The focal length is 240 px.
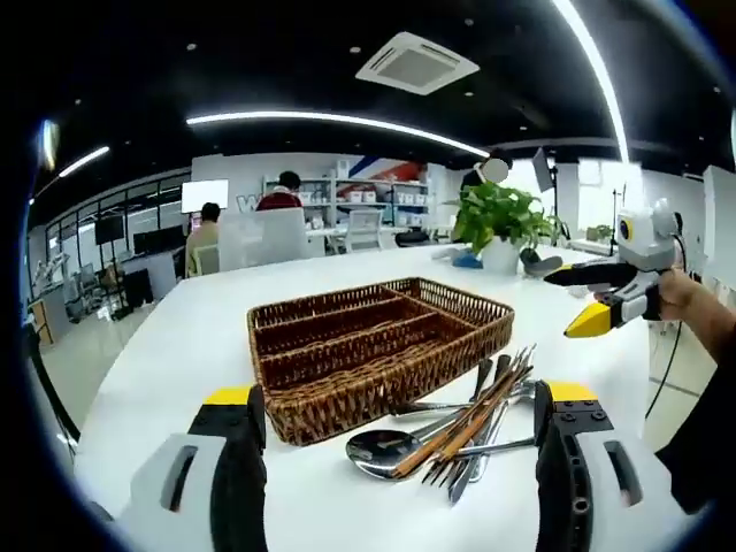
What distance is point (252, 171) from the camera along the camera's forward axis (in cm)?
342.4

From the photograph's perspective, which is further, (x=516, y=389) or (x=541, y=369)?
(x=541, y=369)

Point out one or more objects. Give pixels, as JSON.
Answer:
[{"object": "air-conditioning vent", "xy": [416, 61]}]

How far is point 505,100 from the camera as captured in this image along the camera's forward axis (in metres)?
2.248

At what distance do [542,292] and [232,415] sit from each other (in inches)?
26.30

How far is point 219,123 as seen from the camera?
2417 mm

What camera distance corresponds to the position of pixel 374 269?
0.836 metres

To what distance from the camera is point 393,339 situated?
1.022 ft

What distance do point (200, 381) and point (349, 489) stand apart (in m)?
0.240

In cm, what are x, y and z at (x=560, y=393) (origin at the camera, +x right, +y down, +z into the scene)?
(7.4, 4.8, 7.8)

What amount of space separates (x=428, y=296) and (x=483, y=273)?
1.195 ft

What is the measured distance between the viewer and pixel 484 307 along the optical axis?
0.380 metres

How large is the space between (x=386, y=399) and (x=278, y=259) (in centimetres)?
103.2

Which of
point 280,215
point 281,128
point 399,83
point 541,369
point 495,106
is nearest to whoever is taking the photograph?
point 541,369

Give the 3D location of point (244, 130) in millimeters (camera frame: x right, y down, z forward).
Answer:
(-2330, -2449, 2819)

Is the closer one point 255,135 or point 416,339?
point 416,339

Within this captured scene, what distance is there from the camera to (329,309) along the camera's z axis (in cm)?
41.1

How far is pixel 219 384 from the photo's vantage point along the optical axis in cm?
23.0
